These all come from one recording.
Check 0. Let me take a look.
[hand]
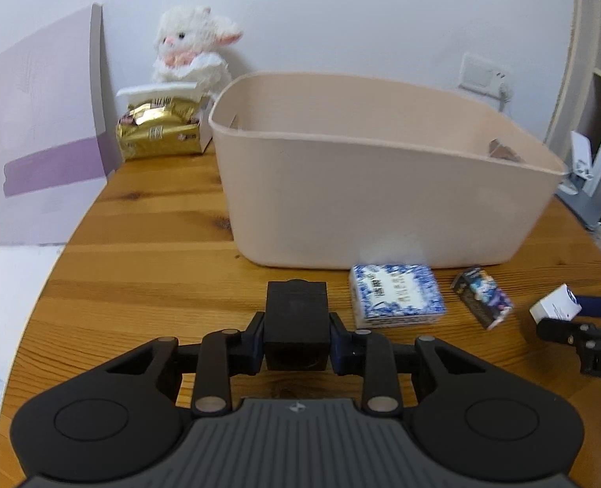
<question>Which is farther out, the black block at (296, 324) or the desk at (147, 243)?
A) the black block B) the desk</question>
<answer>B)</answer>
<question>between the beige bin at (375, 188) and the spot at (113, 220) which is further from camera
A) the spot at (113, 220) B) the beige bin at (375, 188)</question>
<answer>A)</answer>
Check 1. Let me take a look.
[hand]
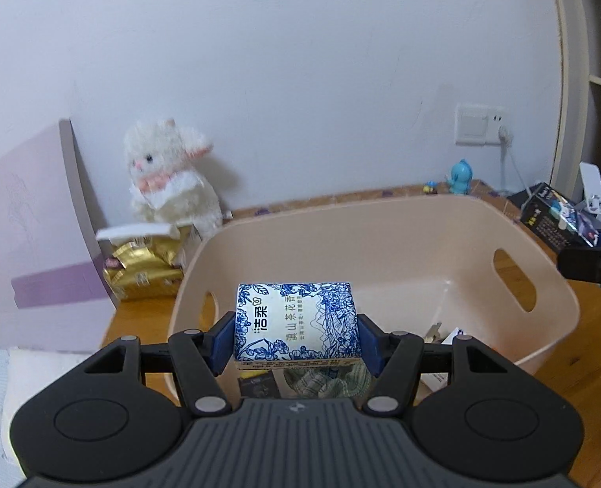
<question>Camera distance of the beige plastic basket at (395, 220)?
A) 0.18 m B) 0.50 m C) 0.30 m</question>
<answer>C)</answer>
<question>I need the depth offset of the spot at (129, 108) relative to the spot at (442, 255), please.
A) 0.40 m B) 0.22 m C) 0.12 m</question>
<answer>C)</answer>
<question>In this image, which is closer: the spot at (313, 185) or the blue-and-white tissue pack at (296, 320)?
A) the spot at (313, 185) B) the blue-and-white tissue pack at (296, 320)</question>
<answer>B)</answer>
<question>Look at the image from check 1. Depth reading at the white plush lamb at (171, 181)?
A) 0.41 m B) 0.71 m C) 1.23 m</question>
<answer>A)</answer>
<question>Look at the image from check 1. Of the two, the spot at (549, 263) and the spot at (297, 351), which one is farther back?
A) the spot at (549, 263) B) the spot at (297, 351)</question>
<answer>A)</answer>
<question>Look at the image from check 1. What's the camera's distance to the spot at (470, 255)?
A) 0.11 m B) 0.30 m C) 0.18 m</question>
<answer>B)</answer>
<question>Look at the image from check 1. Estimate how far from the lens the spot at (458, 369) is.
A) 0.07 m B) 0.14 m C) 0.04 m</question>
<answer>A)</answer>
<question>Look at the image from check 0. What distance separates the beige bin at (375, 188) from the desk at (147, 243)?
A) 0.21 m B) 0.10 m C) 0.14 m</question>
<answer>A)</answer>
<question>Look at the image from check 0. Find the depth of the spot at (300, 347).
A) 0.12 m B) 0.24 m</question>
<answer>A)</answer>
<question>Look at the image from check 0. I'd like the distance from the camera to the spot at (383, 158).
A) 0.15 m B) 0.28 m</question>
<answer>A)</answer>
